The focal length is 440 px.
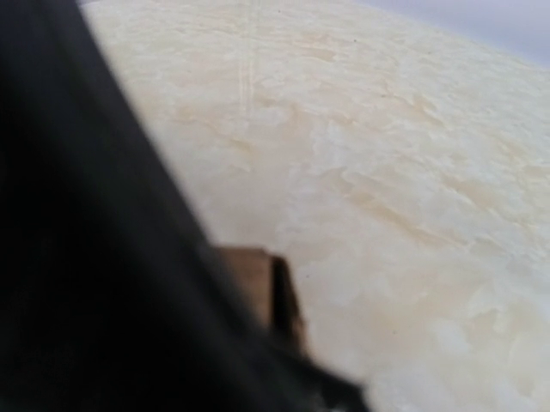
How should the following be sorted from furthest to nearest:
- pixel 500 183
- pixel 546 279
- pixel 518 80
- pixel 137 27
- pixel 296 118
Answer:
1. pixel 137 27
2. pixel 518 80
3. pixel 296 118
4. pixel 500 183
5. pixel 546 279

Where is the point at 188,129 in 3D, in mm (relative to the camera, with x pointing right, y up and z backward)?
(-51, 48, -265)

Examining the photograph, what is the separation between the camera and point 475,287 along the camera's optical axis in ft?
0.57

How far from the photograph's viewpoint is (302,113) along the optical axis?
0.936 feet

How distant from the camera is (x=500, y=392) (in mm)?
137

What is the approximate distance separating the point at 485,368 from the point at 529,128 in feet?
0.70

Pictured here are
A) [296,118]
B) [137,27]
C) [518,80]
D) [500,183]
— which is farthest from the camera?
[137,27]

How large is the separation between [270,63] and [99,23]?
221 millimetres

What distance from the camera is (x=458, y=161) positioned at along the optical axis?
0.25 metres

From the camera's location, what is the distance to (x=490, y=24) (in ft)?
1.49

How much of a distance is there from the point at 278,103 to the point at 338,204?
111mm

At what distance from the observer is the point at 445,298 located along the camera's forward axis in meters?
0.17

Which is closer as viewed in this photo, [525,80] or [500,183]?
[500,183]

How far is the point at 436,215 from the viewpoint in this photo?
210 millimetres

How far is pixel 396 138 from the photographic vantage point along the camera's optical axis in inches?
10.46

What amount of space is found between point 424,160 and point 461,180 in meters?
0.03

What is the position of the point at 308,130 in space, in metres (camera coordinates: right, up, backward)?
(0.023, 0.047, -0.268)

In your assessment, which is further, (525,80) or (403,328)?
(525,80)

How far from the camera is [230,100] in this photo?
0.30 meters

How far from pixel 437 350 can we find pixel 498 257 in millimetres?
65

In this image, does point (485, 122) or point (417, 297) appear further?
point (485, 122)

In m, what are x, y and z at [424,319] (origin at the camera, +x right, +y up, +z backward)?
(0.060, -0.044, -0.162)

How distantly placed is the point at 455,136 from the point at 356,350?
180 millimetres
